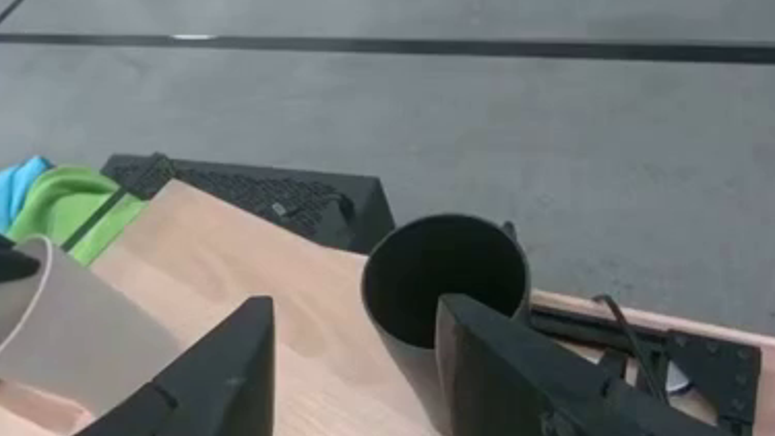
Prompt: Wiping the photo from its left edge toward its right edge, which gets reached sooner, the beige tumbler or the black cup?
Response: The beige tumbler

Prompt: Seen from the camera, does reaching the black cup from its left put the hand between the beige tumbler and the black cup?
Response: Yes

